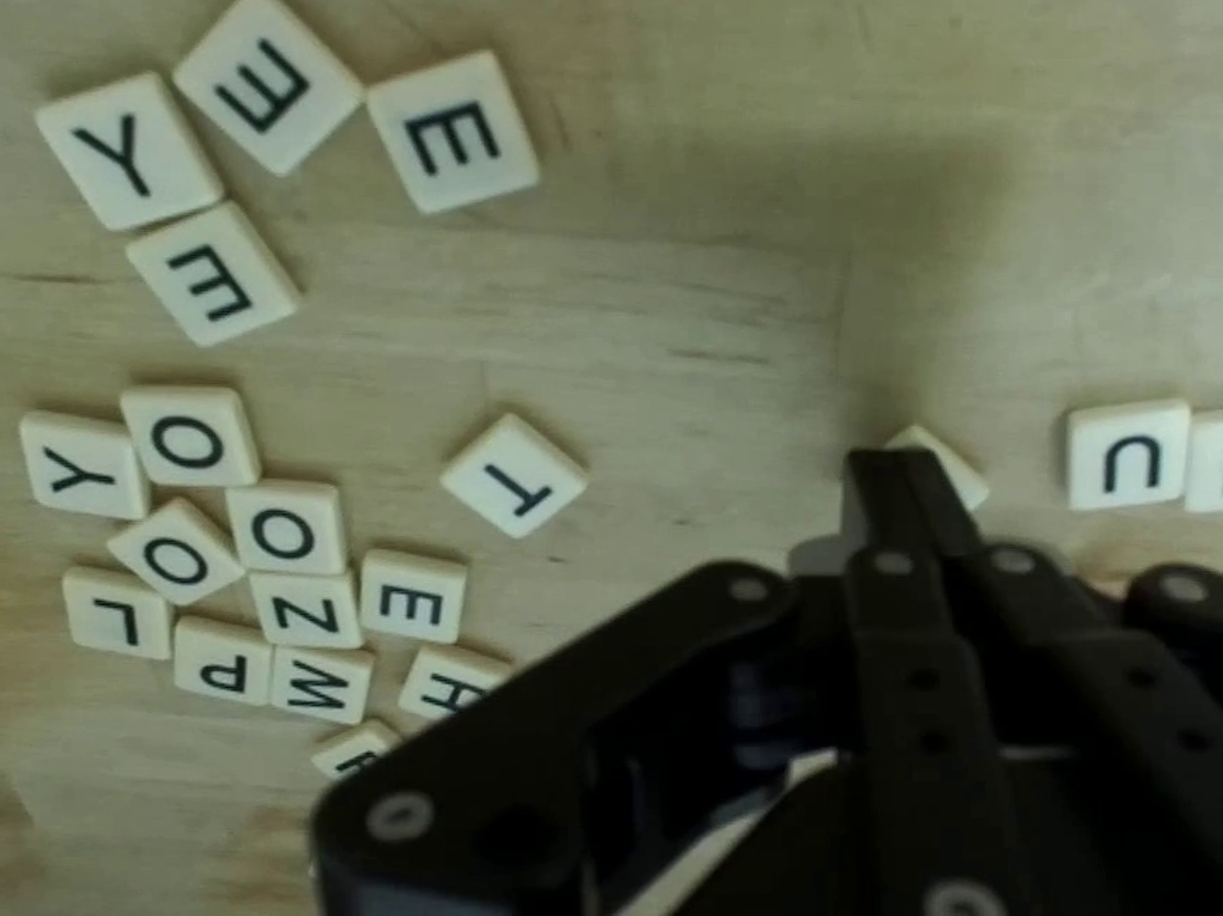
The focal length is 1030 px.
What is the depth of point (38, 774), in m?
0.234
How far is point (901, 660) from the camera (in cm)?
9.9
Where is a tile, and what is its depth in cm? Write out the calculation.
Position in the image: (445, 116)
Edge pixels: (430, 68), (474, 201)
Size in pixels = √((474 - 430)² + (201 - 68)²) = 140 px
Physical size ≈ 1.8 cm
Distance = focal length · physical size / size in pixels = 1030 · 1.8 / 140 = 13.2 cm
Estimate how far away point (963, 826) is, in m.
0.076
